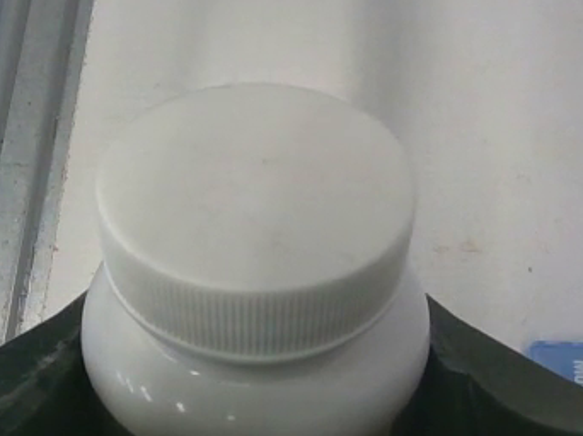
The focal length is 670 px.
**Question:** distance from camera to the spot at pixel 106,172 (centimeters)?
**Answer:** 8.2 centimeters

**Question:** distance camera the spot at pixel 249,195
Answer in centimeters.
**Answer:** 8.0 centimeters

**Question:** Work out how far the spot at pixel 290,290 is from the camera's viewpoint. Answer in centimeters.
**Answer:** 7.1 centimeters

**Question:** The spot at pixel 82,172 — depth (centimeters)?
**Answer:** 33.6 centimeters

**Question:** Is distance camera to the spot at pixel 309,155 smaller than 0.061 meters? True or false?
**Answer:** false

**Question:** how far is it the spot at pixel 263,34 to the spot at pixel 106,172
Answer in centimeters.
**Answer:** 27.9 centimeters

